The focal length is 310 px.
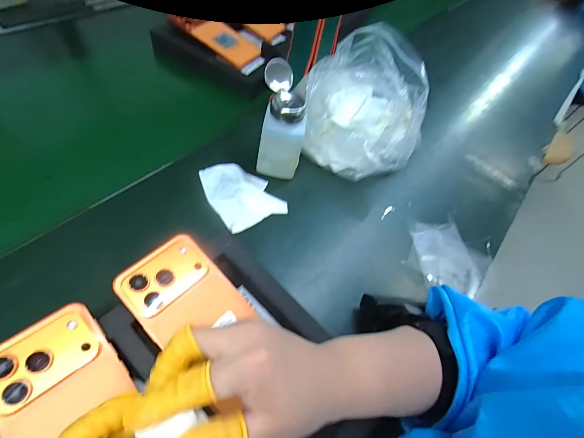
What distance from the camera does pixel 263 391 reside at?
0.534ft

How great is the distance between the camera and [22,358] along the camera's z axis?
221 millimetres

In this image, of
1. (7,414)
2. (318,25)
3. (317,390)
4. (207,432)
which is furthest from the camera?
(318,25)

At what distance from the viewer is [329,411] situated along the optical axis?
0.606ft

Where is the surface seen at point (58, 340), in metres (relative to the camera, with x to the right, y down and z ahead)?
(-0.177, 0.092, 0.232)

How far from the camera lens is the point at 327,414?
0.601 ft

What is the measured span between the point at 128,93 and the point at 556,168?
197.9 centimetres

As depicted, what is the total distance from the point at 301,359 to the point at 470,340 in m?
0.138

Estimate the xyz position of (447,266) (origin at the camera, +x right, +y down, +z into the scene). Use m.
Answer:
(0.197, 0.060, 0.388)

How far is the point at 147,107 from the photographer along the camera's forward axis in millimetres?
731

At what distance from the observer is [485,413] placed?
166 millimetres

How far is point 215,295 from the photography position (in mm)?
282

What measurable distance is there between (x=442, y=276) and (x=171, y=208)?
1.137ft

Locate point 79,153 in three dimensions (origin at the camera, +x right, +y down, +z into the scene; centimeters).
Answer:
(-50.7, -15.7, 73.2)

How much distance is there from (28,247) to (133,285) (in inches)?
5.45

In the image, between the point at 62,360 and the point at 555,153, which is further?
the point at 555,153

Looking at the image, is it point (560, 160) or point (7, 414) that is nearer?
point (7, 414)

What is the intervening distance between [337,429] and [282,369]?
0.121 m

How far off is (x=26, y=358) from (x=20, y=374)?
0.035 ft

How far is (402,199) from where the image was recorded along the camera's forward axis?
0.414 m

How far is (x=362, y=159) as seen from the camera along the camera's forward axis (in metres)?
0.407

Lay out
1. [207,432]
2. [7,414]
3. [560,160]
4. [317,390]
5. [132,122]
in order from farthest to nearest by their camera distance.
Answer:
1. [560,160]
2. [132,122]
3. [7,414]
4. [317,390]
5. [207,432]

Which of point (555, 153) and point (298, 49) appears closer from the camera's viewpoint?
point (298, 49)
